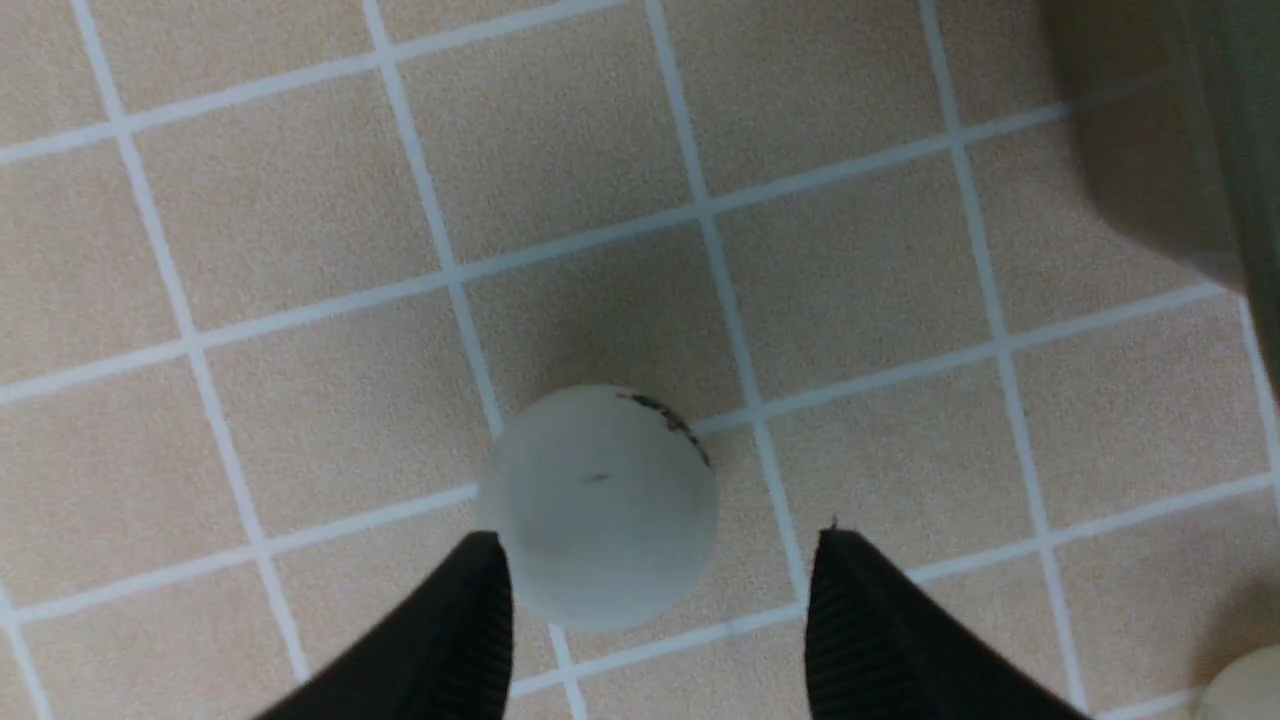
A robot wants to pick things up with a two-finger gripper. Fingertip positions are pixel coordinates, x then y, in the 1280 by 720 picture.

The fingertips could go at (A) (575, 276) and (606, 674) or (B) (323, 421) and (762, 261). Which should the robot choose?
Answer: A

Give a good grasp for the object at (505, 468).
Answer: [[423, 483], [768, 476]]

